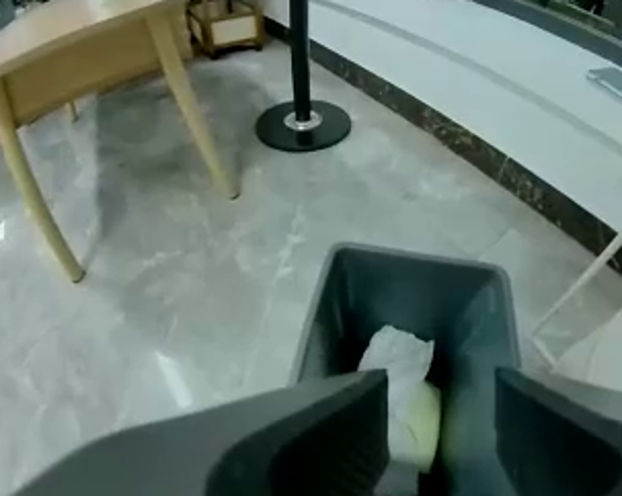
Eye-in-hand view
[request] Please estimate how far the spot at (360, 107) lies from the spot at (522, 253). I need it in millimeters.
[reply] 763 mm.
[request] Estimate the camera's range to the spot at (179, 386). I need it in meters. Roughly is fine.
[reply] 0.55 m.
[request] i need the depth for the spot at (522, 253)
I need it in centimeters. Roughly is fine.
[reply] 60 cm.
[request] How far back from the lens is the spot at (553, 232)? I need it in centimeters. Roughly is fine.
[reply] 62 cm.
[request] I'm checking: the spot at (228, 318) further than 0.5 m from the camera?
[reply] Yep.
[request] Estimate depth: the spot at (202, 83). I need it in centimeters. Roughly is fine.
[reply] 128 cm.
